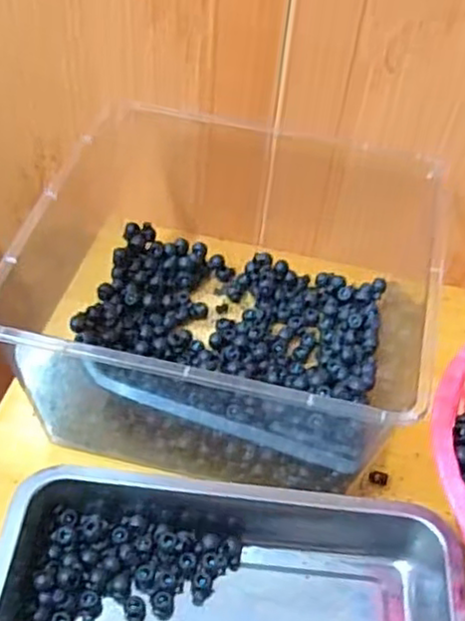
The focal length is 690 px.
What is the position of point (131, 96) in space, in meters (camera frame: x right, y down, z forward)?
(-0.093, -0.184, 0.684)

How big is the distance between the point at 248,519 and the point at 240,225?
34.4 centimetres

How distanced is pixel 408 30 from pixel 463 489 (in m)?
0.36

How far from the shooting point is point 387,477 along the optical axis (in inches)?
21.40

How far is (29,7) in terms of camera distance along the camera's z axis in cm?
66.8

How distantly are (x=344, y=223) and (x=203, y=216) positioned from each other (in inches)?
5.63

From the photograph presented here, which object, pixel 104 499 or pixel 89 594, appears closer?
pixel 89 594

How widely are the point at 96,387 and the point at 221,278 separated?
0.22 metres

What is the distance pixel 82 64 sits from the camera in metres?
0.69

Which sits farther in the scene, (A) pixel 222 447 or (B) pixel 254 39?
(B) pixel 254 39

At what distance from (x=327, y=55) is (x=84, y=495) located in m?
0.41

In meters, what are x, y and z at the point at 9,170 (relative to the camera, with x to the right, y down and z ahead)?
(-0.241, -0.140, 0.782)

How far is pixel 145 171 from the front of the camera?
28.41 inches

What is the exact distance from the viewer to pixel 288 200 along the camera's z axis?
2.359 ft

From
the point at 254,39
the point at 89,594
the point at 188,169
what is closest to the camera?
the point at 89,594

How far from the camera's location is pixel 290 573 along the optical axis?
0.48 meters

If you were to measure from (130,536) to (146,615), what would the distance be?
0.191 feet

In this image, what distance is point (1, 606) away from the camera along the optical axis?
408 mm

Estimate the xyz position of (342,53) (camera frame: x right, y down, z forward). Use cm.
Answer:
(8.6, -19.6, 62.5)

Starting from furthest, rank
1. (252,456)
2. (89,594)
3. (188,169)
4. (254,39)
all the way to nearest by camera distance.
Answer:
(188,169), (254,39), (252,456), (89,594)

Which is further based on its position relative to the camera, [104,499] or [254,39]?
[254,39]

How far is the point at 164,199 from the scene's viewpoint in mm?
744

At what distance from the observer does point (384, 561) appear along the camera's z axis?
484mm
